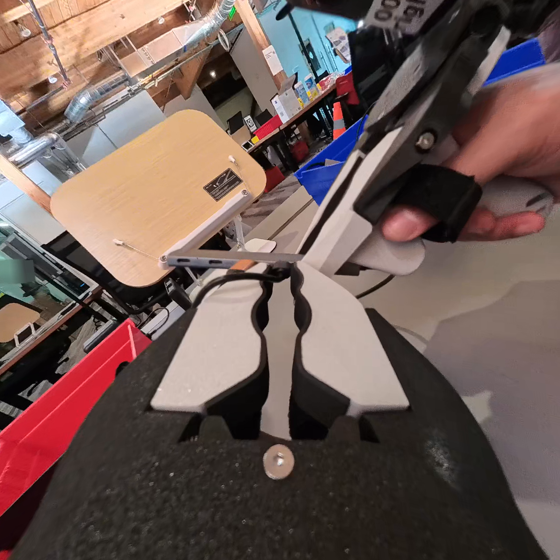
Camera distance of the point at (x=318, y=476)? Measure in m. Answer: ~0.046 meters
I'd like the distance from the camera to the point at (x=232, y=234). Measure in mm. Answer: ~2323 millimeters
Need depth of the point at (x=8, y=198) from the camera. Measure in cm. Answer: ~457.1 centimeters
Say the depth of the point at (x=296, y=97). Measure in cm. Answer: ~259.3 centimeters
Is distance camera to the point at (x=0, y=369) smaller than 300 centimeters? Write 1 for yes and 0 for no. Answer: 1
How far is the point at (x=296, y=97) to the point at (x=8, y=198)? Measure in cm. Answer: ~536.8 centimeters
